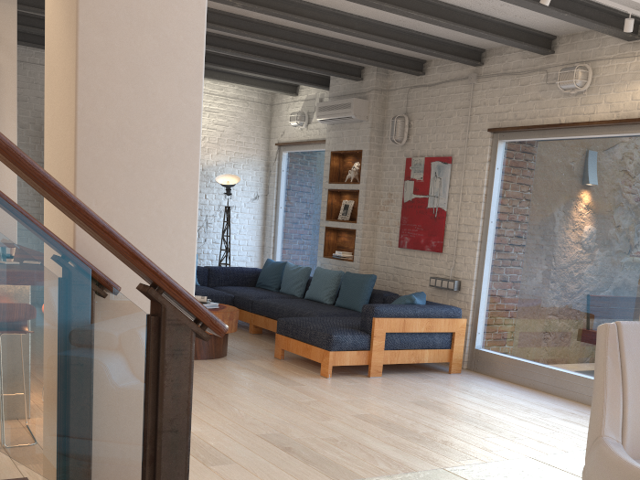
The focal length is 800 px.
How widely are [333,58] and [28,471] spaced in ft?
25.1

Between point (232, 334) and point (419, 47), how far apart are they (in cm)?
364

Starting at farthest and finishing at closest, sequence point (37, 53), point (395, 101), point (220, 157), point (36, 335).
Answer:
1. point (220, 157)
2. point (37, 53)
3. point (395, 101)
4. point (36, 335)

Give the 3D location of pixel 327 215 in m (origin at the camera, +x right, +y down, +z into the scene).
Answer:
(0.10, -0.28, 9.85)

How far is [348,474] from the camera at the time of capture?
164 inches

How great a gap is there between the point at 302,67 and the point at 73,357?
7.33 meters

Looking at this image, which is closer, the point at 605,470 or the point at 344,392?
the point at 605,470

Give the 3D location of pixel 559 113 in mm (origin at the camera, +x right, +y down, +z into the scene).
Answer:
(2046, -1067, 6992)

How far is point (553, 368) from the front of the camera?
269 inches

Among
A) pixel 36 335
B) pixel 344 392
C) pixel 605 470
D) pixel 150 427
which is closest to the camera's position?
pixel 36 335

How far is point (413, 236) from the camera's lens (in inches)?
338

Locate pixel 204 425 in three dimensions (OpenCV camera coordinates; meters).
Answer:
(-0.73, 1.16, 4.96)

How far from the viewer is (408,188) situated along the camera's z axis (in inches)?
343

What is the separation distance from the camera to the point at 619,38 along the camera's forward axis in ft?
21.4

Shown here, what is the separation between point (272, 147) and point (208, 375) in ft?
18.1

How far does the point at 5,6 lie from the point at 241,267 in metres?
4.52

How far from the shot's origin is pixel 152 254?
2997 mm

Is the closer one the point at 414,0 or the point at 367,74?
the point at 414,0

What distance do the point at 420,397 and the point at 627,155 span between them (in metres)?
2.54

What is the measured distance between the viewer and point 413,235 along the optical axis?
8.58 metres

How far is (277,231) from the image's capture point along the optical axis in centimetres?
1138

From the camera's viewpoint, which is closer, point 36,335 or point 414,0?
point 36,335

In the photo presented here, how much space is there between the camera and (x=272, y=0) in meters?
6.78
